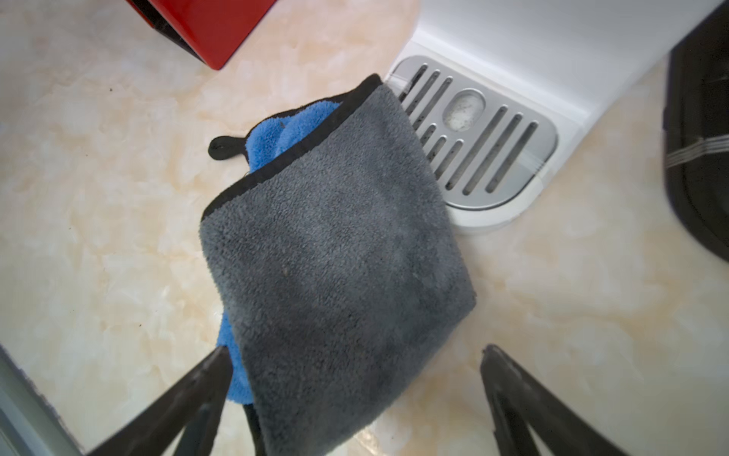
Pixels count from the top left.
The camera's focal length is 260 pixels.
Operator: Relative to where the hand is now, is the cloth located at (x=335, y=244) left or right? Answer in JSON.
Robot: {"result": "left"}
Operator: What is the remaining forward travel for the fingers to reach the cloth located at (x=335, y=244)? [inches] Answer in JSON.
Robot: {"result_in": 1.9}
